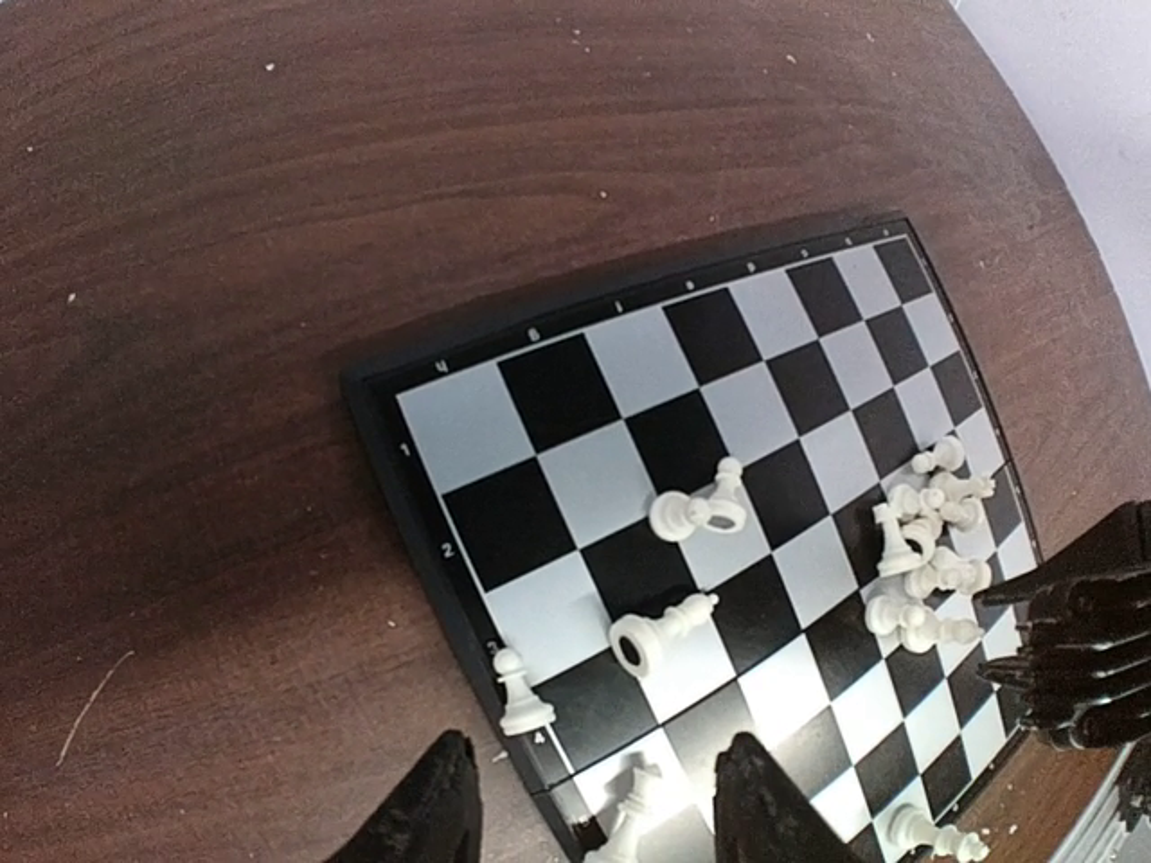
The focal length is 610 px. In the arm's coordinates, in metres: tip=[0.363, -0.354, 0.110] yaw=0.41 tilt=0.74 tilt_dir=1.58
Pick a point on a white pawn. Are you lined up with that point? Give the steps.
White pawn: at (526, 714)
Spot straight below the gripper: (513, 696)
Gap right in the image ~ 0.002 m
Gap up in the image ~ -0.004 m
Image right, in the arm's axes = (cos(yaw), sin(yaw)) = (cos(0.41), sin(0.41)) = (0.917, 0.399)
Image up, in the arm's axes = (-sin(yaw), cos(yaw)) = (-0.399, 0.917)
Move = gap right * image right + gap up * image up = 0.002 * (0.917, 0.399) + (-0.004) * (-0.399, 0.917) = (0.003, -0.003) m
Target = tip + move = (0.363, -0.354) + (0.003, -0.003) = (0.366, -0.357) m
Length of the move = sqrt(0.003**2 + (-0.003)**2) = 0.004 m
Lined up (within 0.02 m)? 0.004 < 0.02, so yes
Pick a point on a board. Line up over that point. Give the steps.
Board: at (526, 439)
Spot straight below the gripper: (513, 696)
Gap right in the image ~ 0.004 m
Gap up in the image ~ 0.076 m
Image right, in the arm's axes = (cos(yaw), sin(yaw)) = (cos(0.41), sin(0.41)) = (0.917, 0.399)
Image up, in the arm's axes = (-sin(yaw), cos(yaw)) = (-0.399, 0.917)
Move = gap right * image right + gap up * image up = 0.004 * (0.917, 0.399) + 0.076 * (-0.399, 0.917) = (-0.027, 0.071) m
Target = tip + move = (0.363, -0.354) + (-0.027, 0.071) = (0.336, -0.283) m
Length of the move = sqrt((-0.027)**2 + 0.071**2) = 0.076 m
Lined up before moving (within 0.02 m)? 0.076 >= 0.02, so no
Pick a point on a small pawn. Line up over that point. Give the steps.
Small pawn: at (945, 457)
Spot straight below the gripper: (513, 696)
Gap right in the image ~ 0.183 m
Gap up in the image ~ 0.082 m
Image right, in the arm's axes = (cos(yaw), sin(yaw)) = (cos(0.41), sin(0.41)) = (0.917, 0.399)
Image up, in the arm's axes = (-sin(yaw), cos(yaw)) = (-0.399, 0.917)
Move = gap right * image right + gap up * image up = 0.183 * (0.917, 0.399) + 0.082 * (-0.399, 0.917) = (0.135, 0.148) m
Target = tip + move = (0.363, -0.354) + (0.135, 0.148) = (0.498, -0.206) m
Length of the move = sqrt(0.135**2 + 0.148**2) = 0.200 m
Lined up before moving (within 0.02 m)? 0.200 >= 0.02, so no
